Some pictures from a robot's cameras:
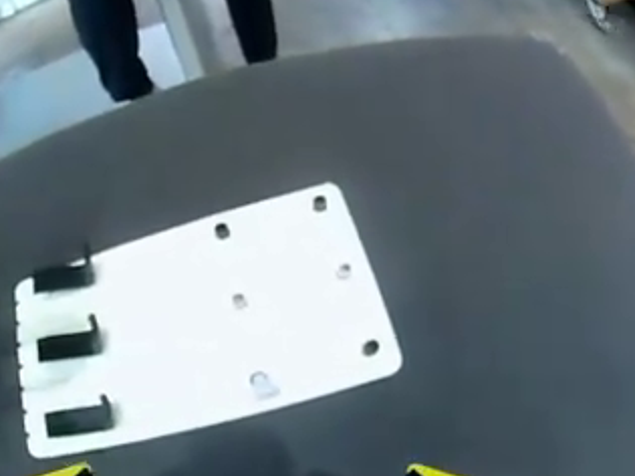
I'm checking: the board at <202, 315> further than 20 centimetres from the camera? Yes.
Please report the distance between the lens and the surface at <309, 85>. About 41.4 centimetres.
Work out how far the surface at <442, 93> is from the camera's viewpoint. About 40.8 centimetres.
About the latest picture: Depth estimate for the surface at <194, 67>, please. About 111.2 centimetres.
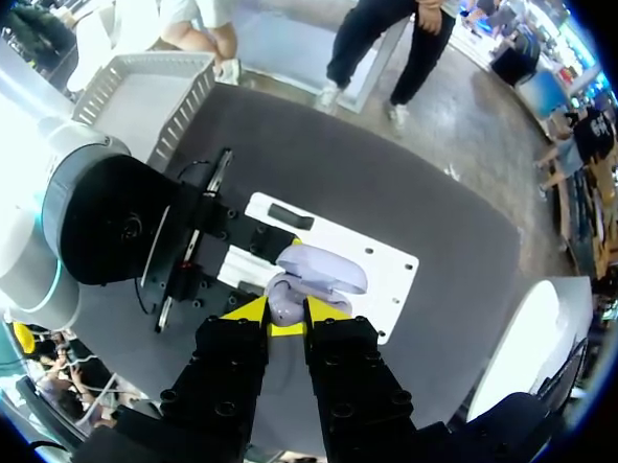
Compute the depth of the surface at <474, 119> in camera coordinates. About 121.1 centimetres.
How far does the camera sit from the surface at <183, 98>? About 25.0 centimetres.
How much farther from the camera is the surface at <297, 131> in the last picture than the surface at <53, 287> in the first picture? 4.6 centimetres.
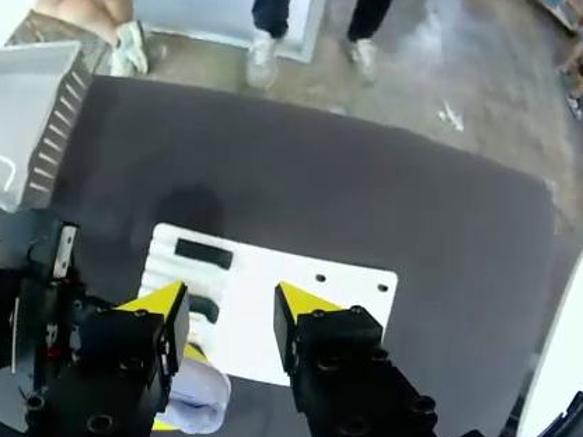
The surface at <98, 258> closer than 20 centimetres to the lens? No.
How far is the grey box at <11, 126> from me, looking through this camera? About 30.4 centimetres.
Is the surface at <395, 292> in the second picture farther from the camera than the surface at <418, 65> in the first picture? No.
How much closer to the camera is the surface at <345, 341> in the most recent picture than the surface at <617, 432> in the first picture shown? 17.1 centimetres.
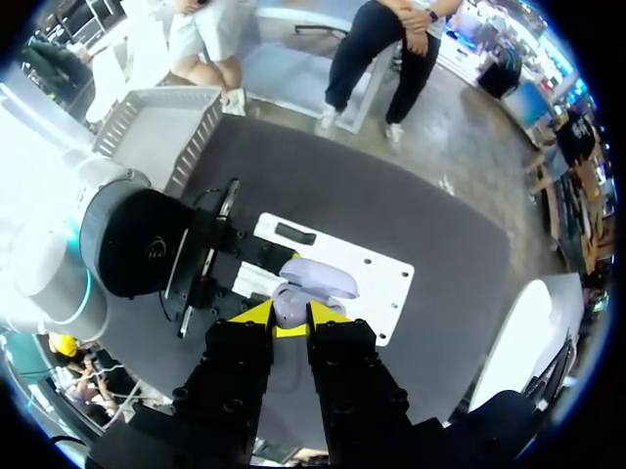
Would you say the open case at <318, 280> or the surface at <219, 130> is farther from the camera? The surface at <219, 130>.
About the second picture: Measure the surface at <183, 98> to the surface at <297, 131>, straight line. About 19.6 centimetres.
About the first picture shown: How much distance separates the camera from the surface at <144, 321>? About 29.8 centimetres.
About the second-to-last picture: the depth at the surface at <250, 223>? About 33.4 centimetres.
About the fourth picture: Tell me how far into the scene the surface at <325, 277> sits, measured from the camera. About 10.9 centimetres.
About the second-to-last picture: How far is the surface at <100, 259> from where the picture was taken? About 30.7 centimetres.
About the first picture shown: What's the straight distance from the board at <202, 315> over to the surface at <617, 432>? About 34.4 centimetres.
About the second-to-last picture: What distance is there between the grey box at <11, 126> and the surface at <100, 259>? About 29.4 centimetres.
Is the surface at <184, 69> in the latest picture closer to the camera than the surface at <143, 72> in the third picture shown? Yes.
